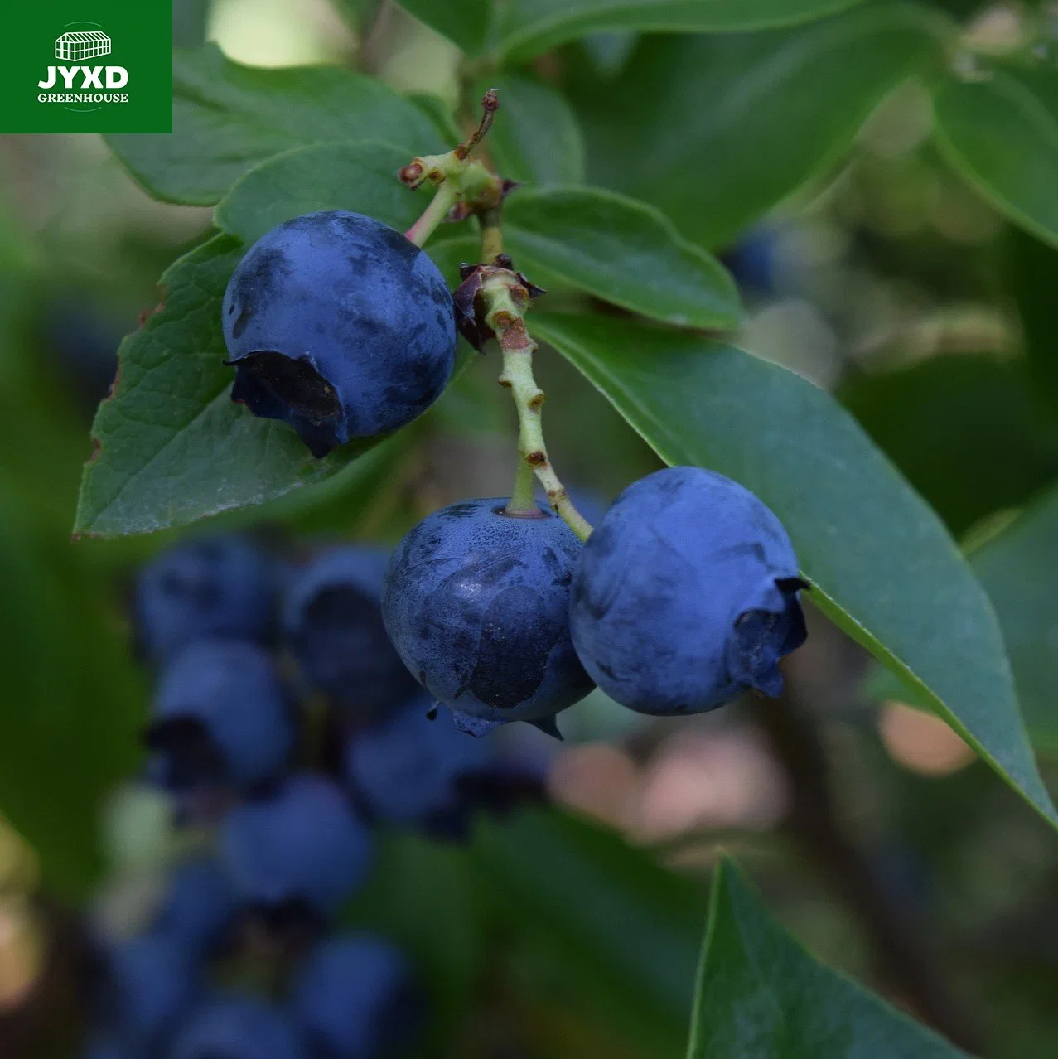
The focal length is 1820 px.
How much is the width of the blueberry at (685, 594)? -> 15 millimeters
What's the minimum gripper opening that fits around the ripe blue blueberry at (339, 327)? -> 15 millimeters
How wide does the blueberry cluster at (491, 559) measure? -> 35 millimeters
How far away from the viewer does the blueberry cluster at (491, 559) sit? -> 116 millimeters
